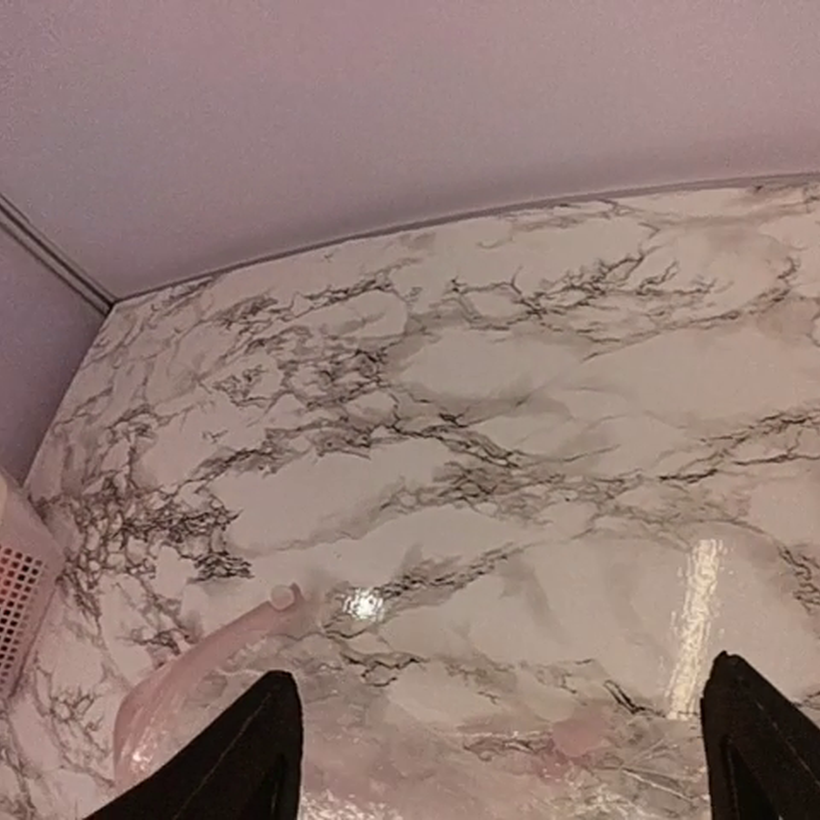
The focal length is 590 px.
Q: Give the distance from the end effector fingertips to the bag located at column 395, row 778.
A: About 23.1 cm
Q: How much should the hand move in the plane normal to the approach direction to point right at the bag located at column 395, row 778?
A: Left: 5.1 cm, then down: 20.6 cm
